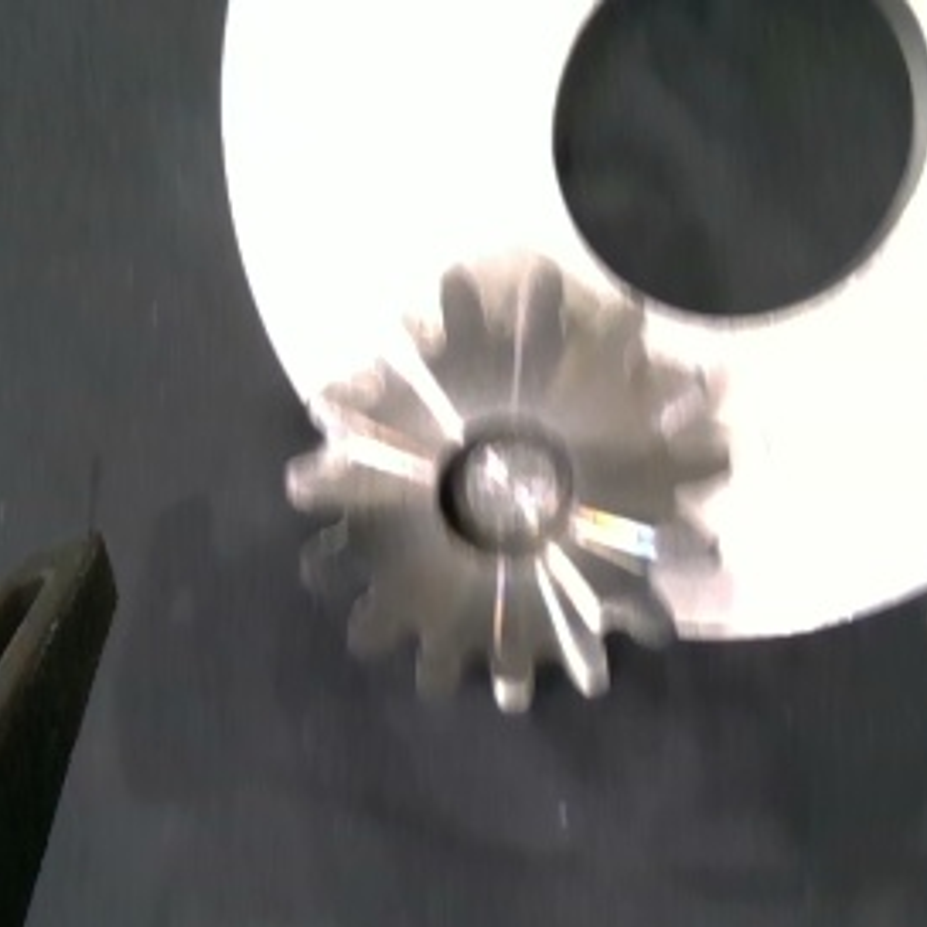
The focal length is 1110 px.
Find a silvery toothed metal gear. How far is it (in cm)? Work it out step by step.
Location: (526, 444)
Opposite edges: (354, 650), (658, 362)
Span in pixels = √((658 − 354)² + (650 − 362)²) = 419 px
Real span ≈ 4.9 cm
Distance from the camera = focal length × real span ÷ span in pixels = 1110 × 4.9 ÷ 419 = 13.0 cm
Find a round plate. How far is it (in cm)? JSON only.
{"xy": [921, 414], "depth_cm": 15.5}
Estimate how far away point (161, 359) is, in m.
0.160
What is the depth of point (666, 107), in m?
0.152
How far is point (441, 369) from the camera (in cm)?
12.8
